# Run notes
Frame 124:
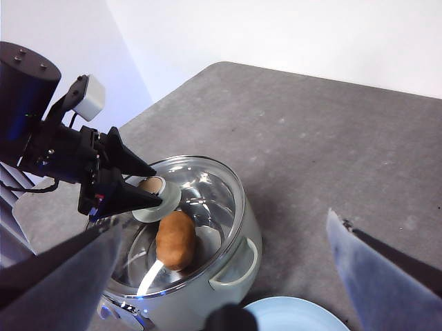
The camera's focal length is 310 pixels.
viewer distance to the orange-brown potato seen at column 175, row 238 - 17.7 in
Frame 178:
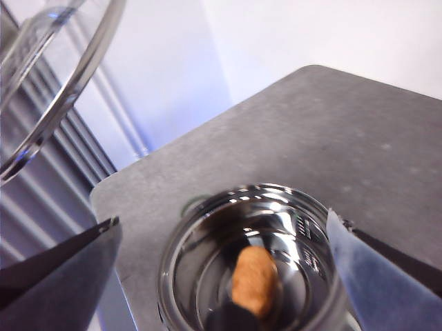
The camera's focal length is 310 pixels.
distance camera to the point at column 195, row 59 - 58.1 in
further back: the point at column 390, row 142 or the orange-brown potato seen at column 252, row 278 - The point at column 390, row 142
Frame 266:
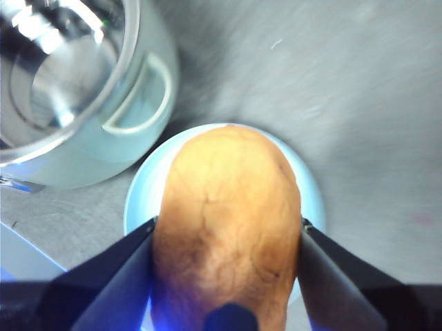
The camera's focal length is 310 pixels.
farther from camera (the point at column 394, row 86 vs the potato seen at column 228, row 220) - The point at column 394, row 86
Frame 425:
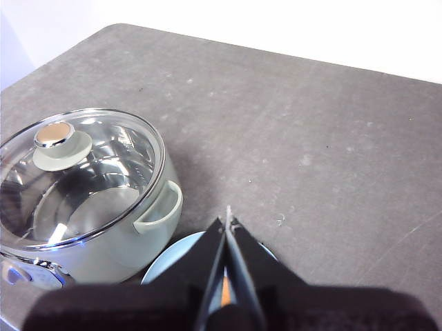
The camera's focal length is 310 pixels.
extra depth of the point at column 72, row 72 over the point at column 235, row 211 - 12.6 in
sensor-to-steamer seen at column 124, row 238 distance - 14.9 in
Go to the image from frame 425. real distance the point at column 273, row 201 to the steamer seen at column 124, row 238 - 9.4 in
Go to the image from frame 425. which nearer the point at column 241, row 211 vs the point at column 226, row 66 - The point at column 241, row 211
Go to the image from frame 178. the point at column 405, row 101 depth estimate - 28.6 in
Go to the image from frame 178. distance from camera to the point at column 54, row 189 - 55.7 in
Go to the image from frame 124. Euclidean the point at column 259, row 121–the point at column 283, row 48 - 10.1 in
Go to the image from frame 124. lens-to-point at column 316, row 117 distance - 28.7 in
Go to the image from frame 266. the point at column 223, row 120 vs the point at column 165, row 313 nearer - The point at column 165, row 313
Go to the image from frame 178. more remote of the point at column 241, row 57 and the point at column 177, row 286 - The point at column 241, row 57
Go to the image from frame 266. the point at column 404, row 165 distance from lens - 12.9 in
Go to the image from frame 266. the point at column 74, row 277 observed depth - 3.2 in
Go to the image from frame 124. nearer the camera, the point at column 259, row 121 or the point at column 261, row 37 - The point at column 259, row 121
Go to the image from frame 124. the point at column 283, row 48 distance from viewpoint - 34.5 in
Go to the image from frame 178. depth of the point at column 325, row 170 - 24.9 in
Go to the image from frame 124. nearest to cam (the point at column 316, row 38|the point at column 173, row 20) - The point at column 316, row 38
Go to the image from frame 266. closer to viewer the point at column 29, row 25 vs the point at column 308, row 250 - The point at column 308, row 250
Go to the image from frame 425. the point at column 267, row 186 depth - 20.9 in
